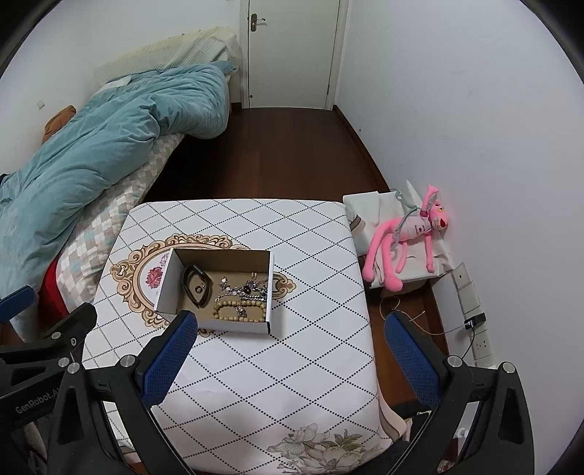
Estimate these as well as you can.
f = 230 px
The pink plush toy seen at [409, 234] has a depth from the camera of 762 mm.
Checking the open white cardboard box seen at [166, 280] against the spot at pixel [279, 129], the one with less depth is the open white cardboard box seen at [166, 280].
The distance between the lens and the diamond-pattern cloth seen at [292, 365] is 321 mm.
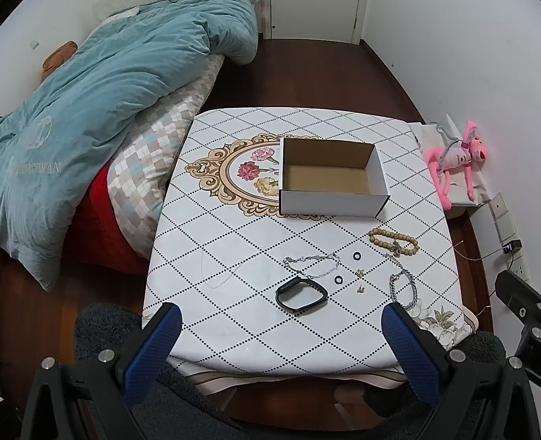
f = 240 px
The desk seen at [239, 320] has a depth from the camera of 334 mm.
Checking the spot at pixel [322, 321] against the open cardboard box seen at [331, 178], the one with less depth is the spot at pixel [322, 321].
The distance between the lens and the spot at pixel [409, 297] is 336 mm.
